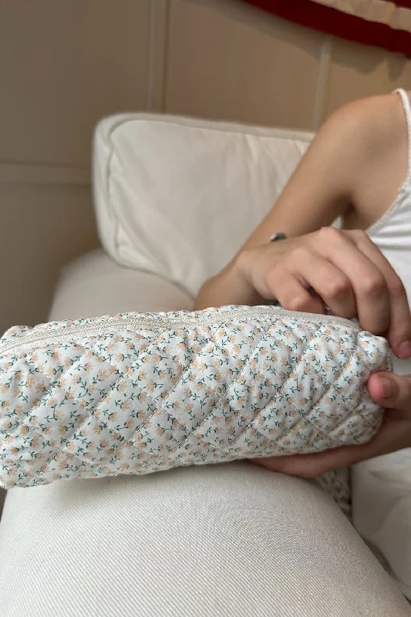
Of the two, the sofa cushion and the point at x=84, y=103, which one is farther back?
point at x=84, y=103
Of the two, the point at x=111, y=429 and the point at x=83, y=26, which one is farther back?
point at x=83, y=26
Based on this photo, what's the distance between the point at x=83, y=26 and the sofa cushion located at x=186, y=190 in metres? Leave out the unit.
0.41
is the camera less than 2 metres away from the point at x=138, y=103
True or false?
true
Length of the straight line joining the point at x=138, y=103 and the point at x=84, y=103 in metres? Leave out the unit.
0.12
